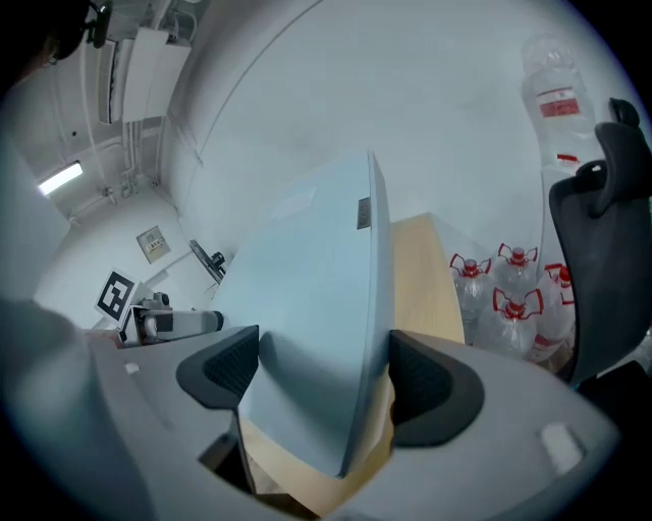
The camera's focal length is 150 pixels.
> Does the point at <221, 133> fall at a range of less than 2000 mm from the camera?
Yes.
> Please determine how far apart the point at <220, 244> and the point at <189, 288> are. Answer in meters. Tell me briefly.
Measured point to point, the point at <220, 244> and the point at <189, 288> are 1.998 m apart.
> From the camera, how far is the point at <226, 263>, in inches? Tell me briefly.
The point at <226, 263> is at a depth of 89.9 in.
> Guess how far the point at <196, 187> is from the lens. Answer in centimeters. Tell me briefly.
The point at <196, 187> has a depth from the camera of 172.6 cm.
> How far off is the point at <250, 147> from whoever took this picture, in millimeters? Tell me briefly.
The estimated depth of the point at <250, 147> from the camera is 1059 mm.
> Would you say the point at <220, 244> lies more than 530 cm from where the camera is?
No.
